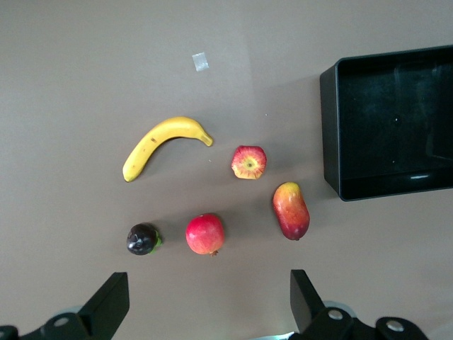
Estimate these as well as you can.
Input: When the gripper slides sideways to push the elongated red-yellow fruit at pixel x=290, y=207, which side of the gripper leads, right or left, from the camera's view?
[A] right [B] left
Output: A
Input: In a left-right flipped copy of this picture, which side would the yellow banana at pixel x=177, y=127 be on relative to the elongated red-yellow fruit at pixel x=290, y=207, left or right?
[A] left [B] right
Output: B
